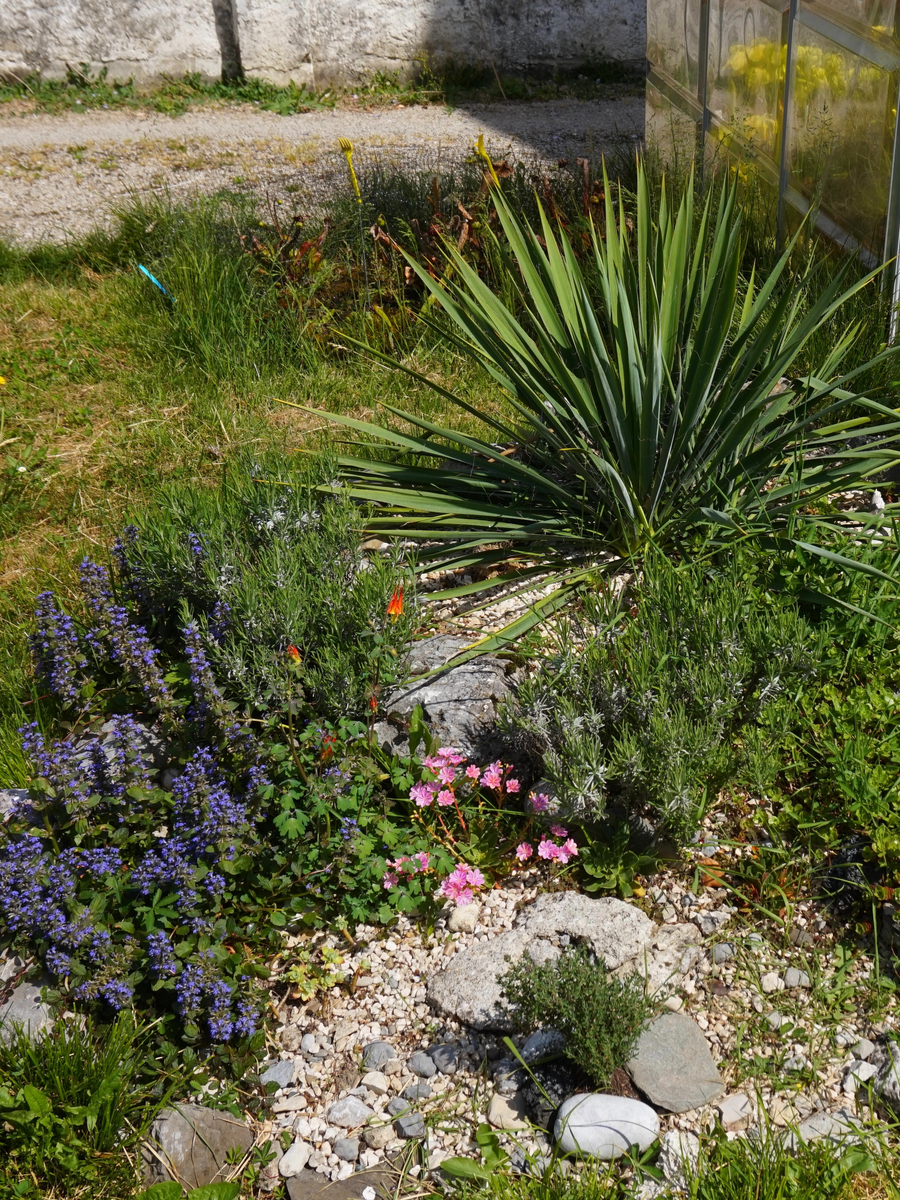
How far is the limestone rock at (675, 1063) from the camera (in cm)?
192.2
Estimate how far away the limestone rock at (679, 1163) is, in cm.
161.2
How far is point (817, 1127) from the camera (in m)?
1.716
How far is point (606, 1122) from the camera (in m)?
1.793
